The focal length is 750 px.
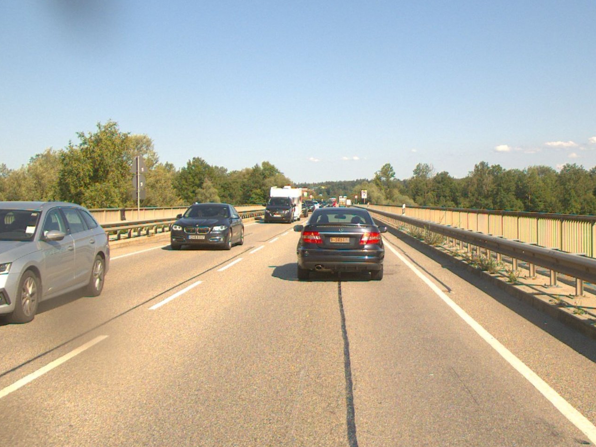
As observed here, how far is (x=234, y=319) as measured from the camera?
34.0 ft

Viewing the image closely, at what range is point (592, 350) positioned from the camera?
7.88 meters

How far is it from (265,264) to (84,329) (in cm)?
1029

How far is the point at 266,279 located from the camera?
15.8 m

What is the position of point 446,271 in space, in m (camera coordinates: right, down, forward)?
(3.44, 1.05, 17.33)

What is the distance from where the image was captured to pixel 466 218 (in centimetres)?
2708

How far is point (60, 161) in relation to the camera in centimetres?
4916

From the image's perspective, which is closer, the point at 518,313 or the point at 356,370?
the point at 356,370

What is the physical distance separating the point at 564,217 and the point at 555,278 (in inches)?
132

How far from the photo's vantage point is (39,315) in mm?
10075

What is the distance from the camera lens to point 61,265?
10.8 meters

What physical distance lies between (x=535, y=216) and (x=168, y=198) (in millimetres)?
31704

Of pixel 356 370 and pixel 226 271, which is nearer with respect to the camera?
pixel 356 370

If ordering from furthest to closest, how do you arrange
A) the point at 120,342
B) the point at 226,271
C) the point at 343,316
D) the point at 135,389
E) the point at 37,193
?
the point at 37,193 → the point at 226,271 → the point at 343,316 → the point at 120,342 → the point at 135,389

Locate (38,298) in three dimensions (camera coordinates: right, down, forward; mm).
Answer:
(-3311, 906, 9945)

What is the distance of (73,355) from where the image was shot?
26.3 feet

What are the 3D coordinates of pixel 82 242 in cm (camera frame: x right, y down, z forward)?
(-319, 26, 1151)

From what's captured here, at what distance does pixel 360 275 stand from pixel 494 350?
5884mm

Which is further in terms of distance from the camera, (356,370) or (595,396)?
(356,370)

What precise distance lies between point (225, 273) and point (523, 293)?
7.44 metres

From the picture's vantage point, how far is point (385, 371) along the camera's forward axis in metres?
7.01

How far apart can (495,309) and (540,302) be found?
0.67 m

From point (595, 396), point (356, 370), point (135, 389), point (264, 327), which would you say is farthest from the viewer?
point (264, 327)
